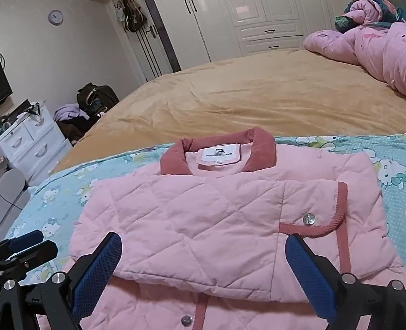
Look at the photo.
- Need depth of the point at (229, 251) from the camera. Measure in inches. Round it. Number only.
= 8
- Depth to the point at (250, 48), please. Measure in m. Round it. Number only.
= 2.11
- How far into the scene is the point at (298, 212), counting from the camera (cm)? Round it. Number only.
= 21
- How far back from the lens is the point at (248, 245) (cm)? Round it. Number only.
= 19
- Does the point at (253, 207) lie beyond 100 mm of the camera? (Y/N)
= Y
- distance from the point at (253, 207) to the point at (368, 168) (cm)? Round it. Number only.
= 20
